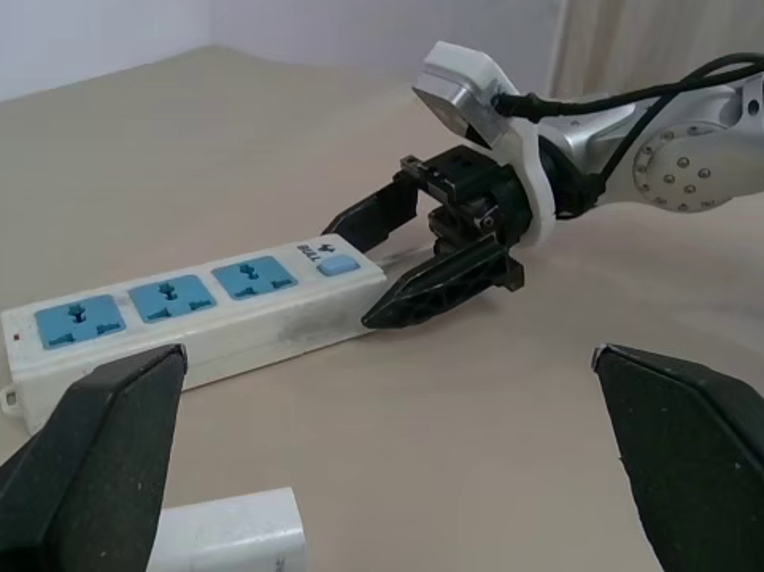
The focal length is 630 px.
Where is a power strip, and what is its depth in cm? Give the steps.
Pixel: (259, 309)
Edge pixels: (11, 373), (386, 280)
Apparent size = sqrt((386 - 11)^2 + (373 - 280)^2) = 386 px
True size: about 17.1 cm
Depth = focal length * true size / apparent size = 630 * 17.1 / 386 = 27.9 cm
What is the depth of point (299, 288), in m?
0.295
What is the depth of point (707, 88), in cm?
29.2
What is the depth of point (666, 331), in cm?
32.1
